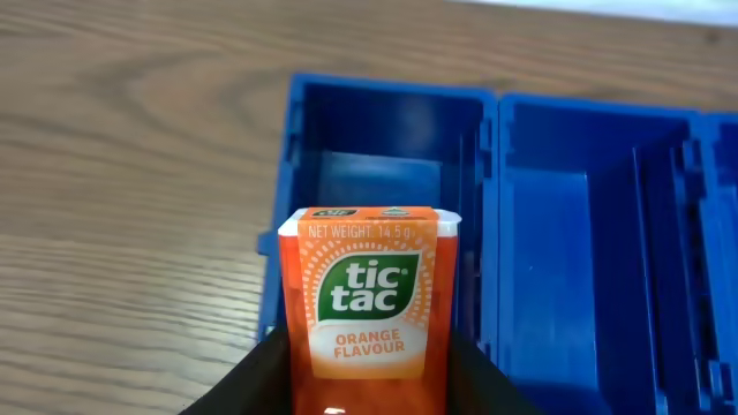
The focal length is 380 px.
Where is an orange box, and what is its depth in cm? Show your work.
Pixel: (367, 257)
Opposite edges: (287, 311), (450, 311)
Span in the image = 450 − 287 = 163 px
Actual span ≈ 3.4 cm
Distance from the camera = focal length × actual span / span in the image = 380 × 3.4 / 163 = 7.9 cm
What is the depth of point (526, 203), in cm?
25.3
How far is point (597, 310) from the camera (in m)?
0.233
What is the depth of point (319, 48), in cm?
27.4
